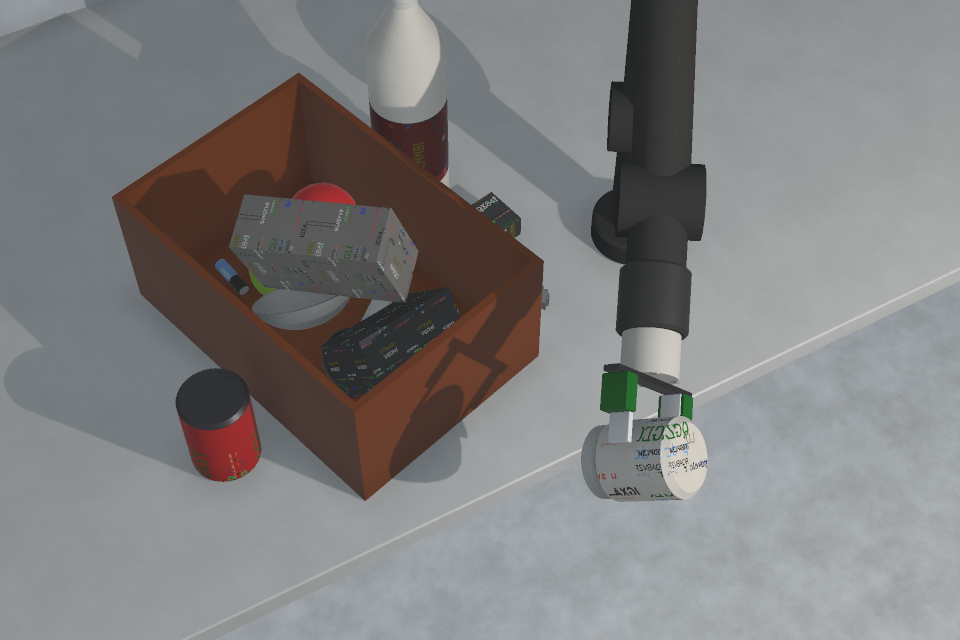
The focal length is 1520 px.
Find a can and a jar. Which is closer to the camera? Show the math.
Can: pixel (219, 424), depth ≈ 150.7 cm
Jar: pixel (646, 461), depth ≈ 136.0 cm
Comparison: 136.0 < 150.7
Answer: jar
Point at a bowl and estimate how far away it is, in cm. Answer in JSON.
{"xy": [298, 300], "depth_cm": 167.4}
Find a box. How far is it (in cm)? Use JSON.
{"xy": [388, 339], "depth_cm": 154.1}
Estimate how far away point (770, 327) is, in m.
1.711
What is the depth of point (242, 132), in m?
1.684
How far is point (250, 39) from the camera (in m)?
1.983
